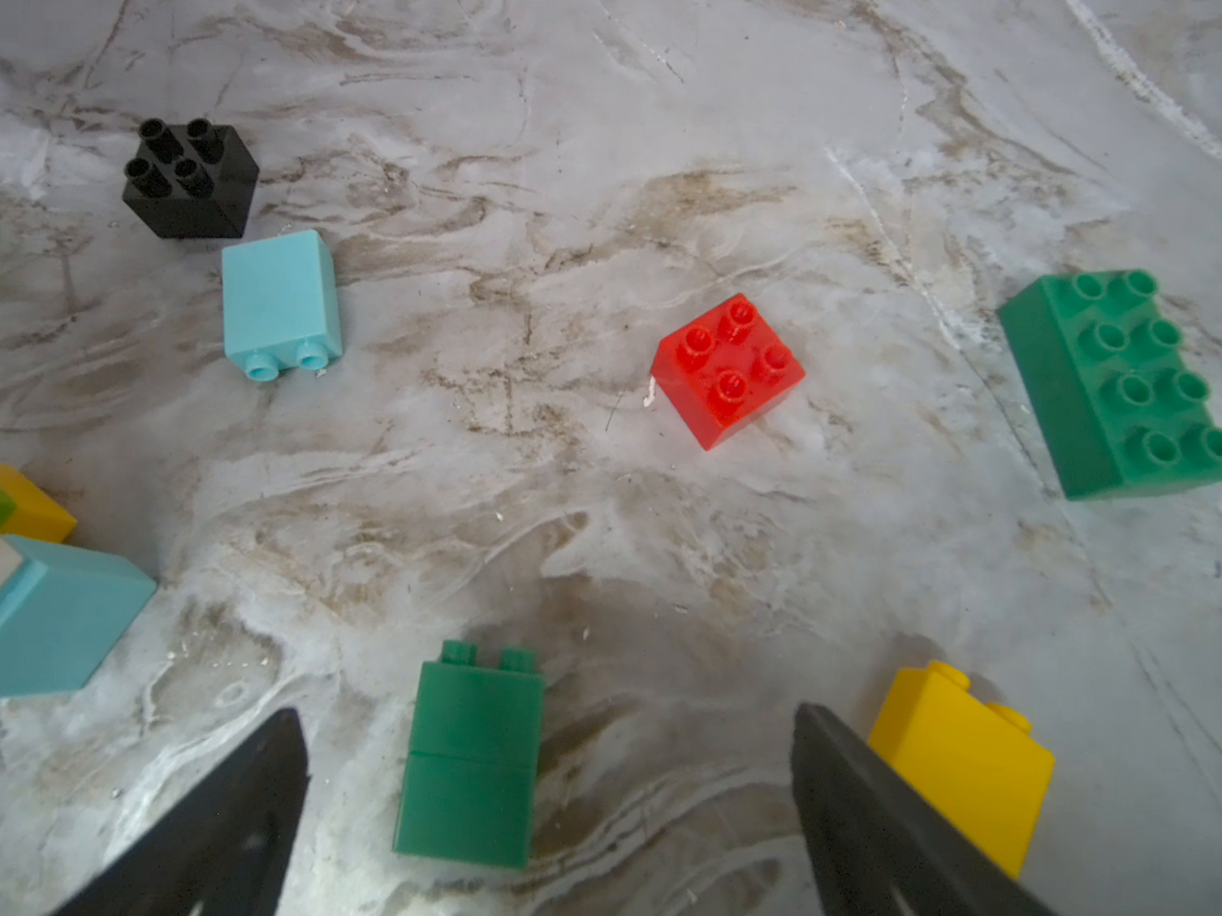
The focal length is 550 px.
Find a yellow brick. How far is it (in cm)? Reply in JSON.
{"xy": [956, 745], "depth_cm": 13.2}
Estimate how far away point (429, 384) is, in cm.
18.1
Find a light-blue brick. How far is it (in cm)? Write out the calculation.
Position in the image: (279, 274)
Opposite edges: (270, 239), (286, 368)
Span in pixels = √((286 − 270)² + (368 − 239)²) = 130 px
True span ≈ 4.1 cm
Distance = focal length × true span / span in pixels = 550 × 4.1 / 130 = 17.3 cm
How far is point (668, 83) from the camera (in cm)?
22.6
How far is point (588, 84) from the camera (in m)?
0.226
